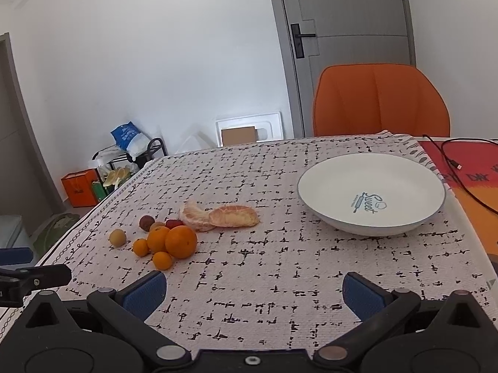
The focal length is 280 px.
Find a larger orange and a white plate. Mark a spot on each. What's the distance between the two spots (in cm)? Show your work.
Larger orange: pixel (182, 239), depth ≈ 33.8 cm
White plate: pixel (363, 194), depth ≈ 38.9 cm
Difference across the image ≈ 26.0 cm
Depth difference = 38.9 - 33.8 = 5.1 cm
Distance = sqrt(difference across the image^2 + depth difference^2) = sqrt(26.0^2 + 5.1^2) = 26.5 cm
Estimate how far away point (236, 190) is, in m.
0.476
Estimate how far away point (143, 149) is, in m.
1.950
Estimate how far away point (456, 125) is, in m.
1.064
